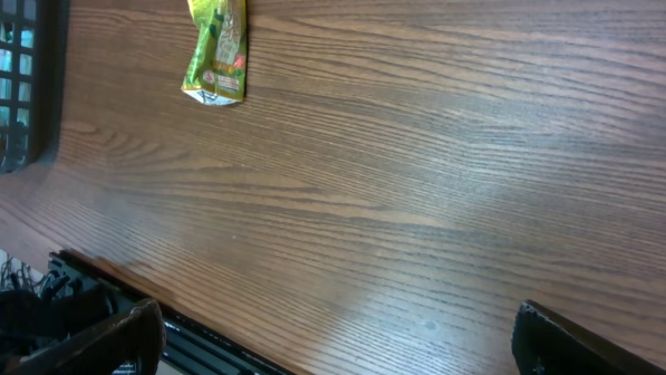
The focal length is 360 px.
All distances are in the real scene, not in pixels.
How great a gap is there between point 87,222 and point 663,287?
0.67 meters

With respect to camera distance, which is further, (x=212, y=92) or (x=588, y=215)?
(x=212, y=92)

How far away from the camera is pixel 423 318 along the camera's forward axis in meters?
0.33

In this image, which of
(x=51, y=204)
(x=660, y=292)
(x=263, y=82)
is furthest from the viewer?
(x=51, y=204)

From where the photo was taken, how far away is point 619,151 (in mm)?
258

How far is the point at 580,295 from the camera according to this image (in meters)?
0.27

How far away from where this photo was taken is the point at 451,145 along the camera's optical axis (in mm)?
309

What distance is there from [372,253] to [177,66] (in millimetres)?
325

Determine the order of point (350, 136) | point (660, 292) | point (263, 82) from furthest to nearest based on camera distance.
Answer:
point (263, 82), point (350, 136), point (660, 292)

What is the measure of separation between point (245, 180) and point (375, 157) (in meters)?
0.15

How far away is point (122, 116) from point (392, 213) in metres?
0.40

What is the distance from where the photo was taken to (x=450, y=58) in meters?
0.30

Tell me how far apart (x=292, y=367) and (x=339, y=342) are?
0.07m

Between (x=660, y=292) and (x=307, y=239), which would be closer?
(x=660, y=292)

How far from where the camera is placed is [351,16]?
0.34 metres

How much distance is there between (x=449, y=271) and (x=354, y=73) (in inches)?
7.94

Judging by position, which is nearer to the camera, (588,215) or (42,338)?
(588,215)

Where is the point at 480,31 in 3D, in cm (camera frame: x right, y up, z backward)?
(12.1, 12.8, -29.3)

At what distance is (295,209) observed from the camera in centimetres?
38.1

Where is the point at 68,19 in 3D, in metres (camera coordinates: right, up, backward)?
(-0.391, 0.249, -0.532)

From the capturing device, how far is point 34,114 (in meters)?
0.52

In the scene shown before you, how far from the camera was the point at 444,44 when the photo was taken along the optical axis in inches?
12.06

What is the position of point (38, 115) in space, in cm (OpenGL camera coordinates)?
(-42.8, 10.5, -52.4)
